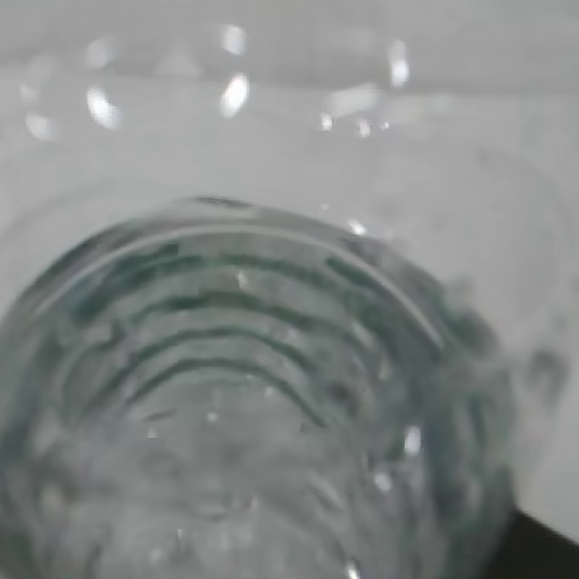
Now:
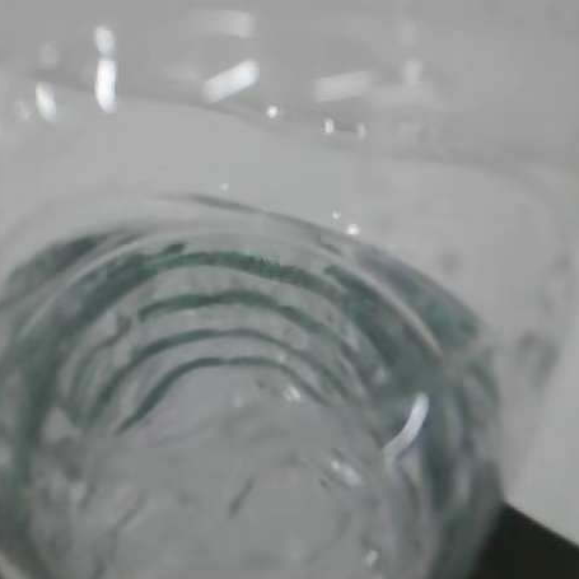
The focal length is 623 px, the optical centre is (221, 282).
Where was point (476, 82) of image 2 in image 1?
out of view
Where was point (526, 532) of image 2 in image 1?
on the gripper
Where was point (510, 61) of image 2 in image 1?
out of view
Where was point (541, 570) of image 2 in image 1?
on the gripper
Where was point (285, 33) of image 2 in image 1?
out of view
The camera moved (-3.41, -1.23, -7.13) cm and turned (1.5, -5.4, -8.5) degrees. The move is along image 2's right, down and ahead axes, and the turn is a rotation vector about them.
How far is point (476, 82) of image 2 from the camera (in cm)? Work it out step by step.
Match in image 1: out of view, so can't triangulate
Estimated depth ≈ 36.0 cm
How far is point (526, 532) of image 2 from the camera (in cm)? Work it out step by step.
Match in image 1: it moves with the camera, so can't triangulate
Estimated depth ≈ 7.2 cm
